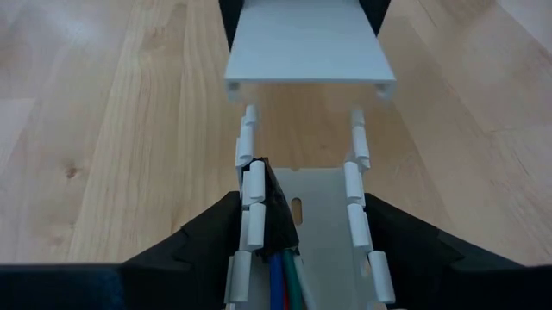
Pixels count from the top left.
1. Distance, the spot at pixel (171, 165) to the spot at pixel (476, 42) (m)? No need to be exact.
It comes to 0.21 m.
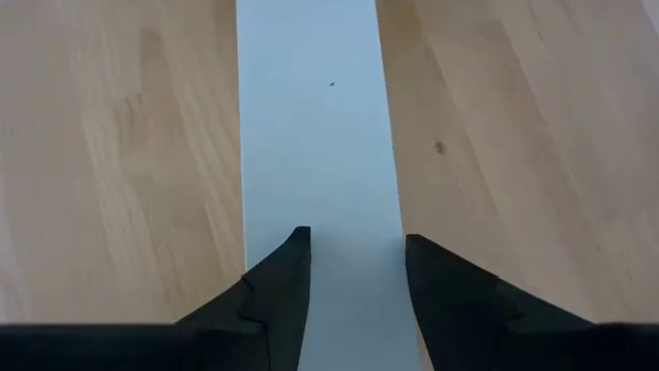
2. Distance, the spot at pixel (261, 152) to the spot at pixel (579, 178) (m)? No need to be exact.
It comes to 0.14 m.
